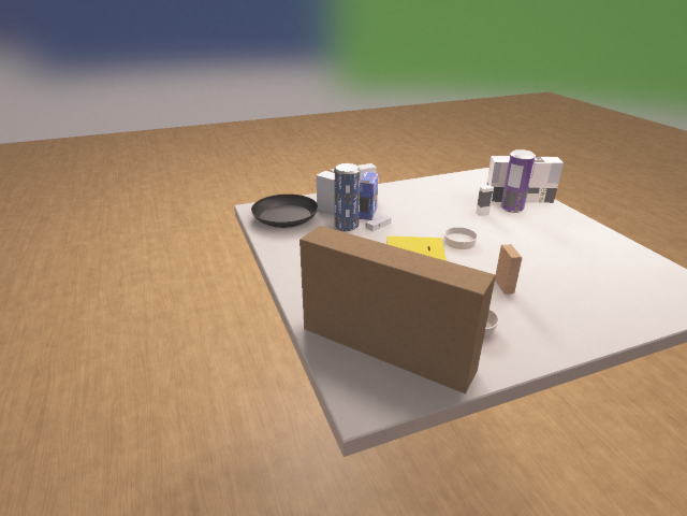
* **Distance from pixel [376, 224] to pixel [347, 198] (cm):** 9
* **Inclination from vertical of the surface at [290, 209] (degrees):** 88
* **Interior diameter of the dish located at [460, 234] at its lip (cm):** 6
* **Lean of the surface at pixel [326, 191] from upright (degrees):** 0
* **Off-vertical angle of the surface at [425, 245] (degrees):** 88
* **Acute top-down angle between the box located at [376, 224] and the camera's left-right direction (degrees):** 44
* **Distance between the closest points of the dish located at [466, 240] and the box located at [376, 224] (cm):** 12
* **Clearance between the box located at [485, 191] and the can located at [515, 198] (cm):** 4
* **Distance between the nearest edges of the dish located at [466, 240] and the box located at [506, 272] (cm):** 11
